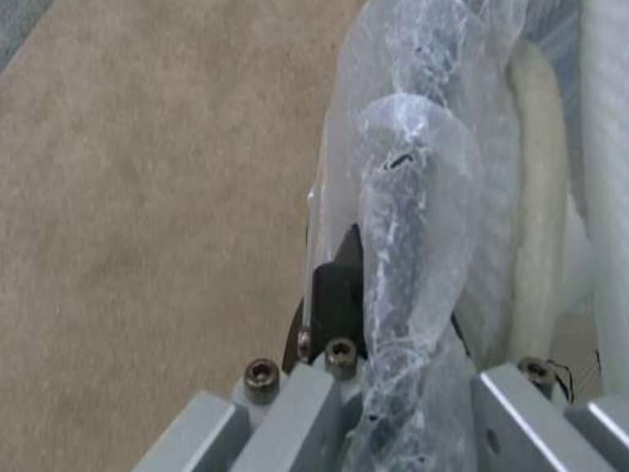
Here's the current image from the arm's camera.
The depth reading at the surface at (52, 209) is 0.51 metres.
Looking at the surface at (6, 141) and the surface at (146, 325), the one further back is the surface at (6, 141).
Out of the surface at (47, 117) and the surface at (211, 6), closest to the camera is the surface at (47, 117).
